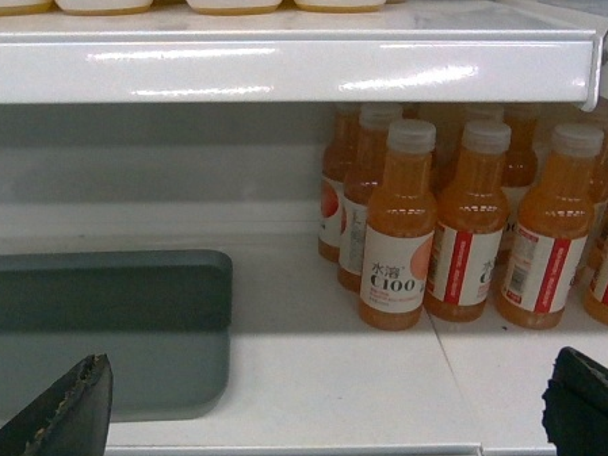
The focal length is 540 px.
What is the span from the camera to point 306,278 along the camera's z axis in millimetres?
608

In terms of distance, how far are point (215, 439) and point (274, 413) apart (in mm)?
52

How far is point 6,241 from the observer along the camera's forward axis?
26.21 inches

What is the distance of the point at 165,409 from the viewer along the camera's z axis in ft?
1.367

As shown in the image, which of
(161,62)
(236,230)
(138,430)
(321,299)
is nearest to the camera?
(161,62)

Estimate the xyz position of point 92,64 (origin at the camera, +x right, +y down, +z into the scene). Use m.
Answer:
(-0.104, -0.081, 0.264)

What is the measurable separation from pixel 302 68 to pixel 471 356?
13.38 inches

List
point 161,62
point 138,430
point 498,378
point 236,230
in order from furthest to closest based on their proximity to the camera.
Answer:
point 236,230
point 498,378
point 138,430
point 161,62

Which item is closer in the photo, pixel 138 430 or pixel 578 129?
pixel 138 430

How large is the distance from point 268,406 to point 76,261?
319 millimetres

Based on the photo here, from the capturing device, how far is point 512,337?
529mm

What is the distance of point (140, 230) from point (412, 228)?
1.178 feet

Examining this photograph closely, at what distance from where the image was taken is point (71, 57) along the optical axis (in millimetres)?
262

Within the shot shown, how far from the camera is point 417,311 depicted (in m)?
0.531

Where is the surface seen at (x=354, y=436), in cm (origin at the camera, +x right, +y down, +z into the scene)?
(3.8, 16.0, 41.3)

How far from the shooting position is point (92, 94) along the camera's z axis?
268mm

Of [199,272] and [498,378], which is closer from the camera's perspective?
[498,378]

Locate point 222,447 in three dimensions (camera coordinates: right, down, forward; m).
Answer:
(-0.061, 0.164, 0.396)

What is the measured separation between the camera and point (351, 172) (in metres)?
0.556

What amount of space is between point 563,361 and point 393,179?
1.298 feet

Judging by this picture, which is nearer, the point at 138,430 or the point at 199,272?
the point at 138,430

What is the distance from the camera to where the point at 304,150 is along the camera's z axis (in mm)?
650

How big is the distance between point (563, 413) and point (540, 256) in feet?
1.461
